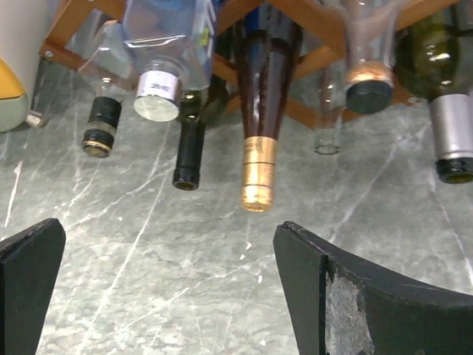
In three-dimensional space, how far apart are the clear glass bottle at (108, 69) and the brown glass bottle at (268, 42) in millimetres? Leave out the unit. 155
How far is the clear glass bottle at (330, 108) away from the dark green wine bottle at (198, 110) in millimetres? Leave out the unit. 152
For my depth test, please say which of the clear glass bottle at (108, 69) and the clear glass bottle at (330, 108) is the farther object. clear glass bottle at (330, 108)
